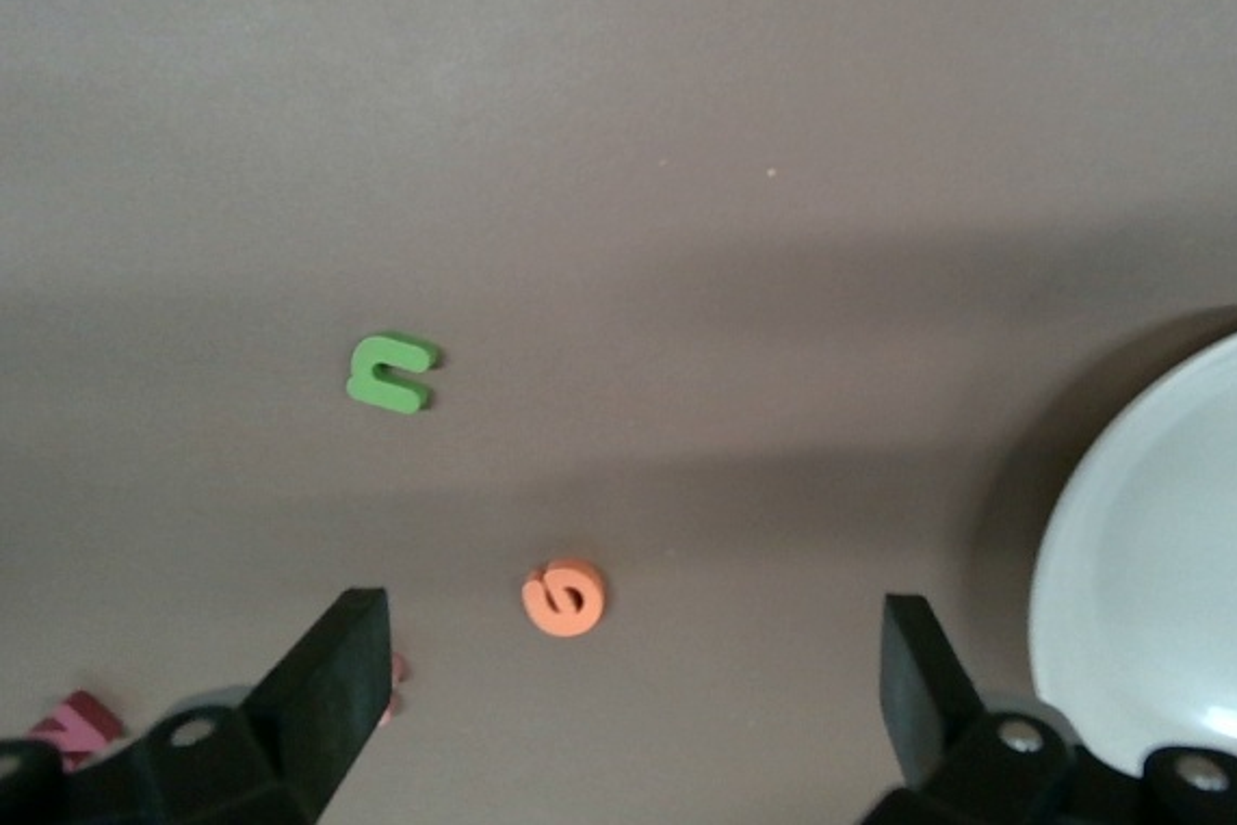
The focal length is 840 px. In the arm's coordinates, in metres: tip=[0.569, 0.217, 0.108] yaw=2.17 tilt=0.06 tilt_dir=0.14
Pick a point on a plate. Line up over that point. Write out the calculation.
Plate: pixel (1209, 587)
Spot straight below the gripper: (671, 431)
Offset right in the image: about 0.180 m
Offset up in the image: about -0.056 m
Image right, in the arm's axes = (cos(yaw), sin(yaw)) = (cos(2.17), sin(2.17)) = (-0.564, 0.826)
Image up, in the arm's axes = (-sin(yaw), cos(yaw)) = (-0.826, -0.564)
Move = offset right * image right + offset up * image up = 0.180 * (-0.564, 0.826) + (-0.056) * (-0.826, -0.564) = (-0.055, 0.180) m
Goal = tip + move = (0.569, 0.217) + (-0.055, 0.180) = (0.514, 0.397) m
Length of the move = sqrt((-0.055)^2 + 0.180^2) = 0.188 m
Lined up to begin with (within 0.02 m)? 0.188 >= 0.02, so no
